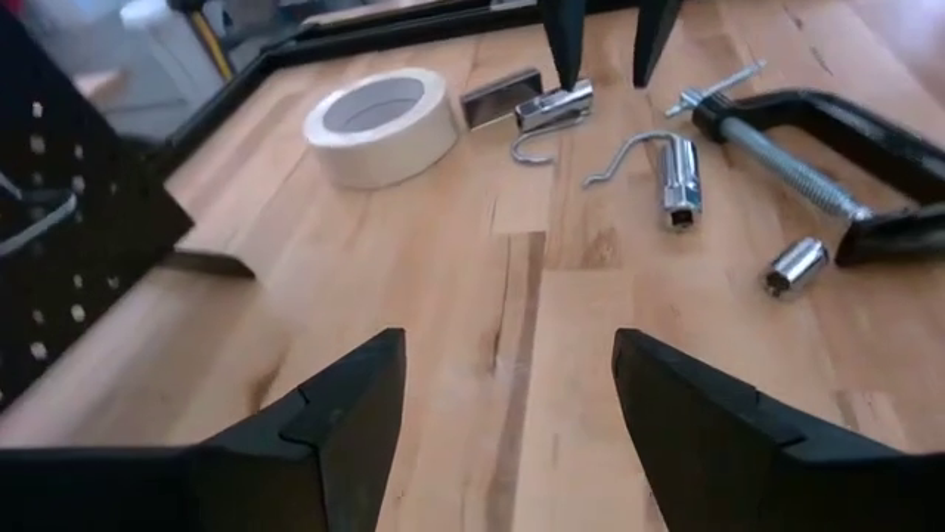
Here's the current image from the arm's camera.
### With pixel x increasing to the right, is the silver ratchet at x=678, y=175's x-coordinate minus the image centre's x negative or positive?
positive

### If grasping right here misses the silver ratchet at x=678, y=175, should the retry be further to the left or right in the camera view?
right

